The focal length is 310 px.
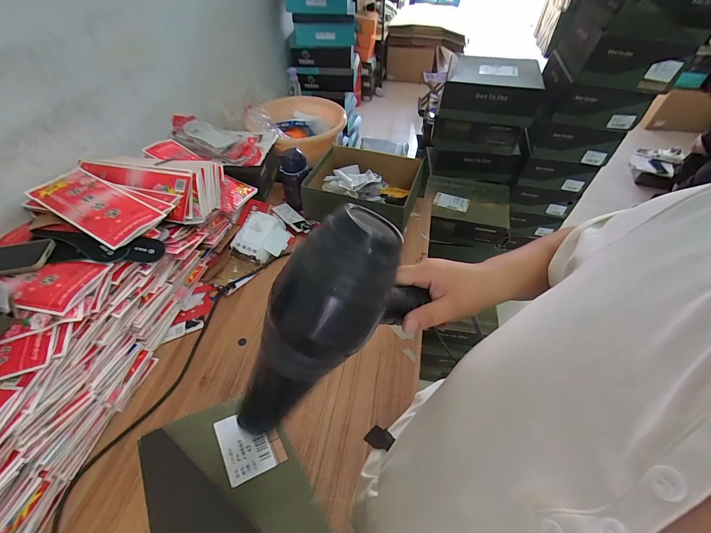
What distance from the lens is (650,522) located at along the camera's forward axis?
12.4cm

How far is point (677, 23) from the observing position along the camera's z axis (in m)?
0.828

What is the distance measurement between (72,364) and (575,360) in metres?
0.723

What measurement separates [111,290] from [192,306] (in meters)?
0.226

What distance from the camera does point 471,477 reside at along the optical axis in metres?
0.197

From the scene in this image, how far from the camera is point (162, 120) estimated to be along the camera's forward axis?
103.0 centimetres

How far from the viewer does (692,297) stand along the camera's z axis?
170 mm

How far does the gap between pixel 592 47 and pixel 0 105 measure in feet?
4.894

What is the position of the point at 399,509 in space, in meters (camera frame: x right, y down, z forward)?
(0.038, 0.206, 0.267)

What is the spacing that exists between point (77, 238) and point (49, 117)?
1.122ft

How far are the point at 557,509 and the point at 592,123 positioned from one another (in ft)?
4.217

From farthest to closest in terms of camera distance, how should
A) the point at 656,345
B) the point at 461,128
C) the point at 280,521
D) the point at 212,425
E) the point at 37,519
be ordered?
the point at 461,128 → the point at 37,519 → the point at 212,425 → the point at 280,521 → the point at 656,345

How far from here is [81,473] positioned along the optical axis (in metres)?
0.575

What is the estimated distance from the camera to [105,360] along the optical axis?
61.1cm

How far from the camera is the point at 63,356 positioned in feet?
1.682

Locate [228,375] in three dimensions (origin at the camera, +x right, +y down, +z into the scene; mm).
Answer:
(-284, 243, 700)

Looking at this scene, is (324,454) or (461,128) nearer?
(324,454)

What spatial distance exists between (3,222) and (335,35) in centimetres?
162.9

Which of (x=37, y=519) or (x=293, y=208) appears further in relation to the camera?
(x=293, y=208)

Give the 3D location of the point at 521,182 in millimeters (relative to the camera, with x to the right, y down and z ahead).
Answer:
(657, -331, 1243)

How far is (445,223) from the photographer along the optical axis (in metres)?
1.189

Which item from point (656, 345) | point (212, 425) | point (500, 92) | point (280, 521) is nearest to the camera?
point (656, 345)

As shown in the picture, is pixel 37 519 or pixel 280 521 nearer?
pixel 280 521
